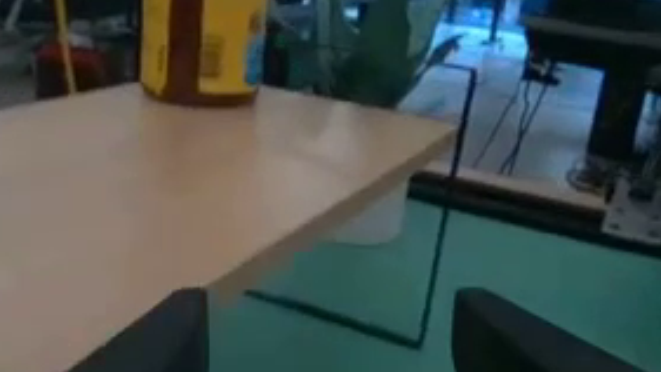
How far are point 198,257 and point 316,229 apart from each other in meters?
0.064

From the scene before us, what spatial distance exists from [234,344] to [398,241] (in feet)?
0.751

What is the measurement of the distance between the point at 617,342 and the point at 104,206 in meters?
0.386

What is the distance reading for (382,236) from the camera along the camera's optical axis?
0.649 meters

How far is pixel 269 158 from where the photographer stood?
35.1 centimetres

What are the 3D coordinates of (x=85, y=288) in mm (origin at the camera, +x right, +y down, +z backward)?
(-69, 29, -210)

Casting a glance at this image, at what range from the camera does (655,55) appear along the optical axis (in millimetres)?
1137

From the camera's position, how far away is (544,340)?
89 millimetres

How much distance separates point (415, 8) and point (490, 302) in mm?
542

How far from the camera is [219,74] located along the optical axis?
1.386ft

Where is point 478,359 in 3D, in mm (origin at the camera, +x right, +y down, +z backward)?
(18, 22, -97)

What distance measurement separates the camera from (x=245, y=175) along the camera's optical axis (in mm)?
324

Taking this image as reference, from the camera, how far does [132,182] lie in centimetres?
29.7

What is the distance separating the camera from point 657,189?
784 mm

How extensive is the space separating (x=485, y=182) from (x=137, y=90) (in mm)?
440

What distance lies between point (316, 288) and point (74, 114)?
0.237m

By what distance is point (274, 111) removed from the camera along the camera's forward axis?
43.8 cm

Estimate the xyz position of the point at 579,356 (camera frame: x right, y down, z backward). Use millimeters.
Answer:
(26, 18, -83)
